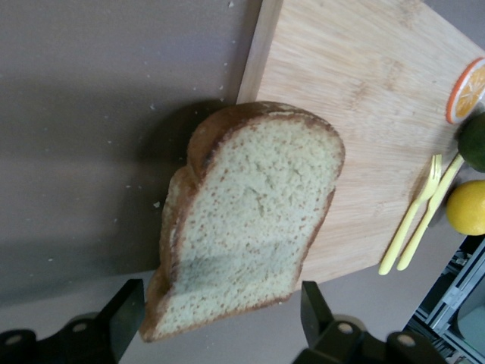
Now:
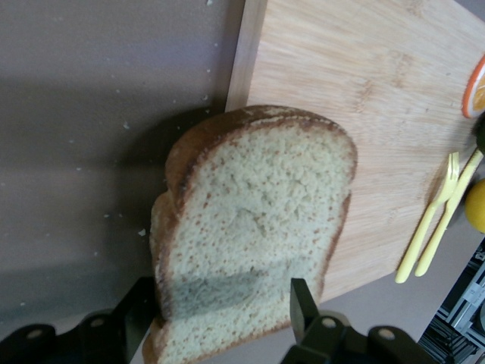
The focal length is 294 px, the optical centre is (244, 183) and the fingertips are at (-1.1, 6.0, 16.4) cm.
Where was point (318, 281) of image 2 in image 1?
[297, 266]
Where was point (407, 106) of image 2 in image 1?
[396, 108]
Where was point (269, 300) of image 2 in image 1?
[255, 278]
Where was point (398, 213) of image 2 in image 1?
[384, 207]
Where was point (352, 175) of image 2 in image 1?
[339, 173]
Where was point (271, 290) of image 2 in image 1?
[259, 268]
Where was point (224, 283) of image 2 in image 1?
[223, 254]
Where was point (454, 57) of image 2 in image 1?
[440, 66]
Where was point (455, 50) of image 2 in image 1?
[441, 60]
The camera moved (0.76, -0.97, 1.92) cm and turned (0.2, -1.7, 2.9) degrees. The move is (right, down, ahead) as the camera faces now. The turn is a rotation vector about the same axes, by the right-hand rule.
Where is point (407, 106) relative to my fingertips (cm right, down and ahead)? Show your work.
In image 1: (396, 108)
Lens distortion: small
Corrected for the turn = (396, 108) rotated by (-0.2, 1.7, -2.9) degrees = (403, 100)
Shift in y = 100 - 106 = -6 px, too small to triangulate
Depth ≈ 19.8 cm
Right of the camera = (x - centre x) · depth / focal length = (407 - 244) · 19.8 / 294 = 11.0 cm
Down from the camera = (y - centre y) · depth / focal length = (106 - 183) · 19.8 / 294 = -5.2 cm
From the fingertips = (right, down, depth) - fingertips = (11.0, -5.2, 19.8) - (-1.1, 6.0, 16.4) = (12.1, -11.2, 3.4) cm
Would closing now pinch that exact spot? no
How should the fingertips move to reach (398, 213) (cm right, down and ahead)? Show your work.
In image 1: (384, 207)
Lens distortion: small
Corrected for the turn = (384, 207) rotated by (-0.2, 1.7, -2.9) degrees = (396, 201)
Shift in y = 201 - 213 = -12 px
Pixels from centre = 201 - 183 = 18 px
Depth = (focal length · move down - pixels from centre · move ahead) / shift = (294 · (-0.97) - 18 · 1.92) / (-12) = (-285.18 - 34.56) / (-12) = -319.74 / (-12) = 26.6 cm
Right of the camera ≈ 14.1 cm
Down from the camera ≈ 2.8 cm
From the fingertips = (right, down, depth) - fingertips = (14.1, 2.8, 26.6) - (-1.1, 6.0, 16.4) = (15.2, -3.2, 10.2) cm
Would closing now pinch that exact spot? no
